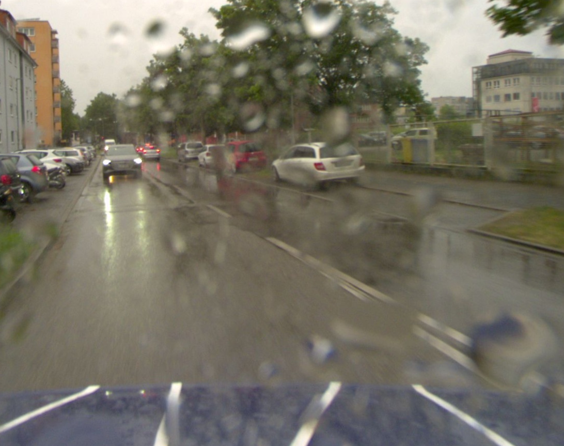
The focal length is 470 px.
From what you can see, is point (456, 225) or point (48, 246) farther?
point (456, 225)

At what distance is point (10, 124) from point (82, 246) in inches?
1590

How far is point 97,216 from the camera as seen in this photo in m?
10.7

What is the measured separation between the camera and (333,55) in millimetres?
29789

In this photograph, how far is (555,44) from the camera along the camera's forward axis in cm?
799

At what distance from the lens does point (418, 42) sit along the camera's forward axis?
1255 inches

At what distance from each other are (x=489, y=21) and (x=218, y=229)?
231 inches

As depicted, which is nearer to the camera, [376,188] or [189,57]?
[376,188]

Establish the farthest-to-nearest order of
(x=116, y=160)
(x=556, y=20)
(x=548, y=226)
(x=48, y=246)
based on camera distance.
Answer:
(x=116, y=160), (x=548, y=226), (x=556, y=20), (x=48, y=246)

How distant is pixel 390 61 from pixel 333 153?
49.0ft

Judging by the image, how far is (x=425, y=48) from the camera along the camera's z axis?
31.2m

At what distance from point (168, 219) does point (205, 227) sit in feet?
4.31

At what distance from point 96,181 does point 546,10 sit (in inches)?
702

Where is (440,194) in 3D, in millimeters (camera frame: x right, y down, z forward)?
(4059, -896, 13986)

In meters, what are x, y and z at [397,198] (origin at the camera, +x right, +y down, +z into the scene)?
(2.89, -0.76, 13.62)

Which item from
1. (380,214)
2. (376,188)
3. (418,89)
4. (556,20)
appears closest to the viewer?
(556,20)

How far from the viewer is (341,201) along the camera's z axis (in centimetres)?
1516

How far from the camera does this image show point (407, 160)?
19.7 meters

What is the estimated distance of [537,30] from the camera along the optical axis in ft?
26.3

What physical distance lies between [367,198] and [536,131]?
4641mm

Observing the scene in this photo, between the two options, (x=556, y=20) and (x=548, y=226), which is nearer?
(x=556, y=20)

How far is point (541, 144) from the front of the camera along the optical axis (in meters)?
14.5

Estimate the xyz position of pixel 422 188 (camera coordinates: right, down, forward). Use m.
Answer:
(3.88, -1.11, 15.07)
